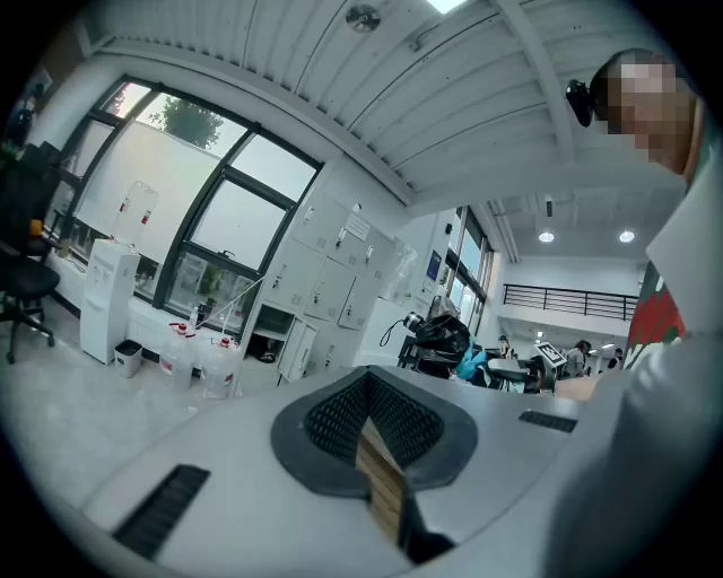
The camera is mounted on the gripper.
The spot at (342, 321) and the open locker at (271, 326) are 0.62 m apart.
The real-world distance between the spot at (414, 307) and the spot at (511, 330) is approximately 5.93 m.
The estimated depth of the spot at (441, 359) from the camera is 0.30 m.
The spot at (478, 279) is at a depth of 4.89 m.
